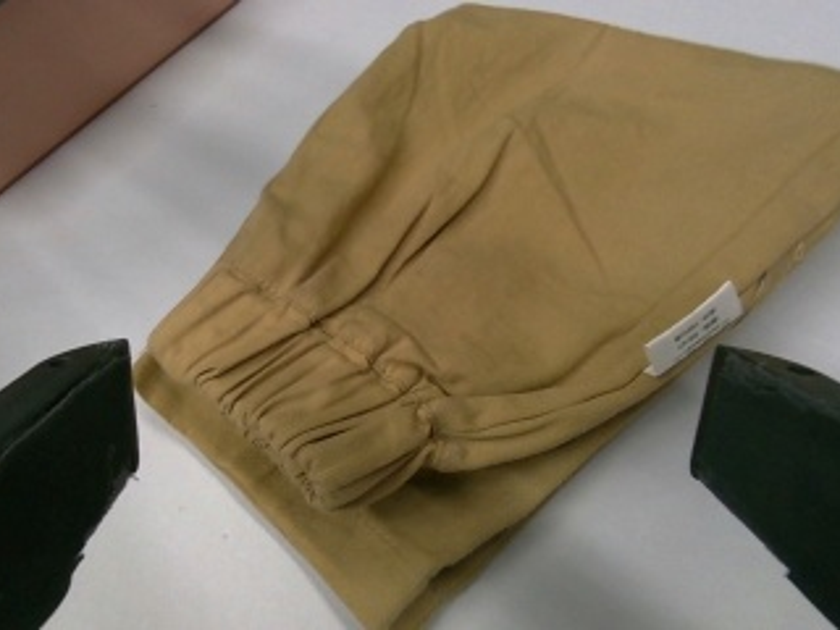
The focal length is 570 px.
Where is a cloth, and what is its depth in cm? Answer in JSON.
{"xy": [563, 169], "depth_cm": 19.1}
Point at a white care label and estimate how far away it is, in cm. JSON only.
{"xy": [670, 347], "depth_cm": 13.4}
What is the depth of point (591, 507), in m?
0.15
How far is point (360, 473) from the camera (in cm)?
13.8
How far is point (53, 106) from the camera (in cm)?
32.2
